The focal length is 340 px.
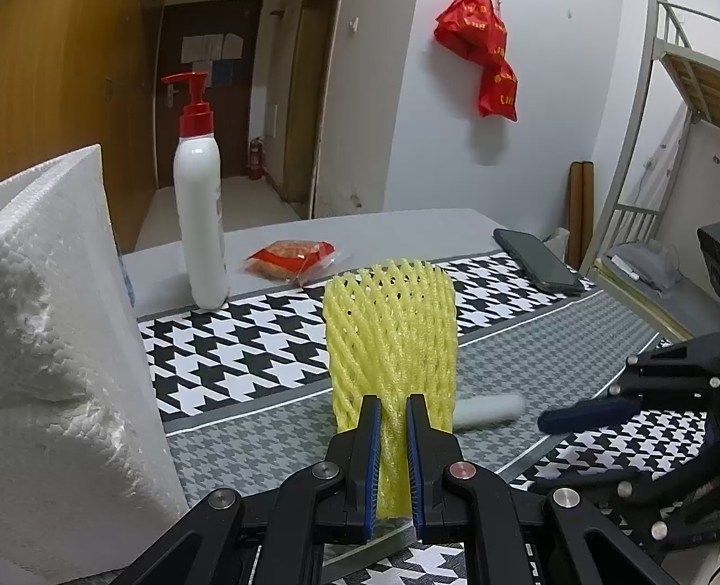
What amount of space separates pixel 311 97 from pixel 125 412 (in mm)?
2695

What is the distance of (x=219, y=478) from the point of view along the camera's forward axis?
154mm

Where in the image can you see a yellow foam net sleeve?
(392, 331)

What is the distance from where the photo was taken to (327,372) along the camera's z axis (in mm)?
230

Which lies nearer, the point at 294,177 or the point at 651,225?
the point at 651,225

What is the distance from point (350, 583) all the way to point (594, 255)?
1.45 meters

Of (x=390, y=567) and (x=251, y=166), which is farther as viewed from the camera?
(x=251, y=166)

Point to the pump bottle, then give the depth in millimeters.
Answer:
(200,210), 230 millimeters

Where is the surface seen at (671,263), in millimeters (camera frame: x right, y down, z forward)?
(1610, -192, 1200)

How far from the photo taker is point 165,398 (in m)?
0.19

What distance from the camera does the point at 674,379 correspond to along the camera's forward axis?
0.394 ft

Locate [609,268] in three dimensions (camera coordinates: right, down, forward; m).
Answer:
(1.027, -0.119, 1.123)

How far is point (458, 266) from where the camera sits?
0.39 m

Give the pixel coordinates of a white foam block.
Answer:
[44,375]

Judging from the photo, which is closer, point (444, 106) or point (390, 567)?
point (390, 567)

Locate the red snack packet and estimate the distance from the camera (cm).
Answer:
(291, 260), 31.8 cm

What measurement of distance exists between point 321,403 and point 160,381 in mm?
119

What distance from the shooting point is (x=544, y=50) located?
1189 millimetres

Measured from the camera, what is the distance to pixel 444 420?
5.07 inches

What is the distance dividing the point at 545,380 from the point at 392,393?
178mm

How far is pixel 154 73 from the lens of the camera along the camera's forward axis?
2.33 metres
